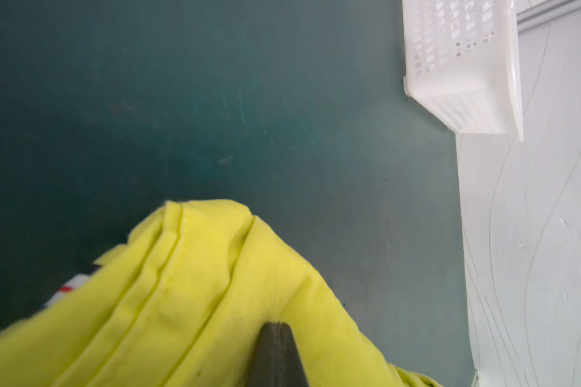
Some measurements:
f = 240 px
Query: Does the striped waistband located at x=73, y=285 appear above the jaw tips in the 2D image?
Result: Yes.
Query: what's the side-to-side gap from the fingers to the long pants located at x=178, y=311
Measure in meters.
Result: Left by 0.03 meters.
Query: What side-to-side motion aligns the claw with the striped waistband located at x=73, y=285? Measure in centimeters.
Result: Left by 6 centimeters.
